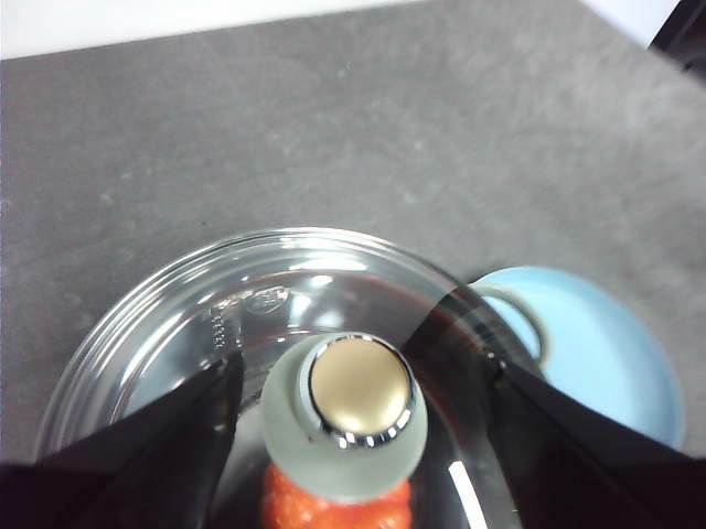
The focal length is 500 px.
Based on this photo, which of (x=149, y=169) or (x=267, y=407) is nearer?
(x=267, y=407)

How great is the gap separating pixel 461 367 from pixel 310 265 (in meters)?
0.11

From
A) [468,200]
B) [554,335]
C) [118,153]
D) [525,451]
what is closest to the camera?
[525,451]

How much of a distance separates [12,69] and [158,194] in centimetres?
23.7

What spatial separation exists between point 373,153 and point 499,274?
19.8cm

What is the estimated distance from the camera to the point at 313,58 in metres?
0.64

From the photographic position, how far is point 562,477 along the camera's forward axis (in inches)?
3.49

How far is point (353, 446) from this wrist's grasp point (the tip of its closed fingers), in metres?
0.07

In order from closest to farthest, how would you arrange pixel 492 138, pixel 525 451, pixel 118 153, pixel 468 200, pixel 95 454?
pixel 95 454 < pixel 525 451 < pixel 118 153 < pixel 468 200 < pixel 492 138

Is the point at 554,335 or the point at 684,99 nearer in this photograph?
the point at 554,335

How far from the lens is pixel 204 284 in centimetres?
27.5

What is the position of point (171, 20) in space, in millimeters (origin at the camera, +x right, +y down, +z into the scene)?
(-227, -294, 603)

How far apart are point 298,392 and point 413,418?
0.174 ft

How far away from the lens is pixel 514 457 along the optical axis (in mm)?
108

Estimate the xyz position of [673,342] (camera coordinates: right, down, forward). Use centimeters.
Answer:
(29.7, 7.3, 47.9)

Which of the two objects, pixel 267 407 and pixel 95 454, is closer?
pixel 95 454

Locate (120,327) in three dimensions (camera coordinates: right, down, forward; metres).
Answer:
(-0.118, 0.031, 0.247)

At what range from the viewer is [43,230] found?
423mm

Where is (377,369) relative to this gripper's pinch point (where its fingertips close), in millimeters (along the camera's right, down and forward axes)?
(7, 14, 64)

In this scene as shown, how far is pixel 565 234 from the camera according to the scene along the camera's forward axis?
537 millimetres

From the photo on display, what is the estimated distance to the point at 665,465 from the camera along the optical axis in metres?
0.07

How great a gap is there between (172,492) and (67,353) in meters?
0.33

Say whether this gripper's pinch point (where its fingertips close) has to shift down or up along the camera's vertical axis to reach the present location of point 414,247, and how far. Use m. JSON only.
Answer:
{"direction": "up", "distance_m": 0.044}

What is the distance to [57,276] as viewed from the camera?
0.40 m

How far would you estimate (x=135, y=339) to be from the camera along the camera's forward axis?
9.91 inches

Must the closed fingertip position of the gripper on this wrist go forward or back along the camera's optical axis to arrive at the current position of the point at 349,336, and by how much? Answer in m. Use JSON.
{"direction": "forward", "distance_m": 0.071}

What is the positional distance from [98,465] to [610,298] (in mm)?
472
